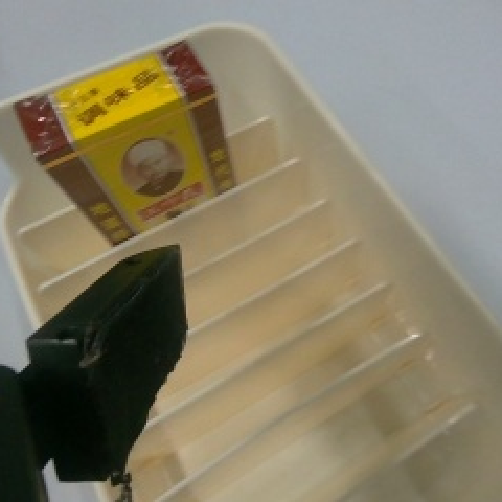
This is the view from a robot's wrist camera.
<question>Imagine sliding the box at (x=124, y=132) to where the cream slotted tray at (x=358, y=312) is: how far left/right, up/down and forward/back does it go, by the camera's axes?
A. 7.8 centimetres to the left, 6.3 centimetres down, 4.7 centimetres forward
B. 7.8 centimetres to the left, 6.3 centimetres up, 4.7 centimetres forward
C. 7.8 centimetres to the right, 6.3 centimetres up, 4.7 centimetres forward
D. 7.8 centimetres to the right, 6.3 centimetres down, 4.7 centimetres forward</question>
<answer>D</answer>
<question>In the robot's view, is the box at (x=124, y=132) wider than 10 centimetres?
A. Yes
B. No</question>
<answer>B</answer>
